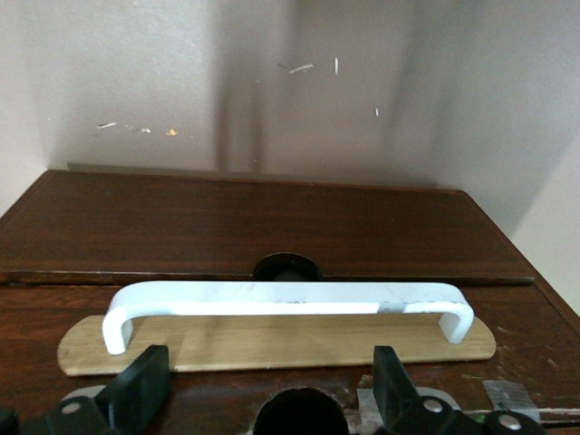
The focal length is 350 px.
1. Give me the depth of the white handle at (x=154, y=298).
about 13.8 cm
2. The white handle at (x=154, y=298): lateral and vertical shift needed to align the TCP?
4.4 cm left and 3.4 cm up
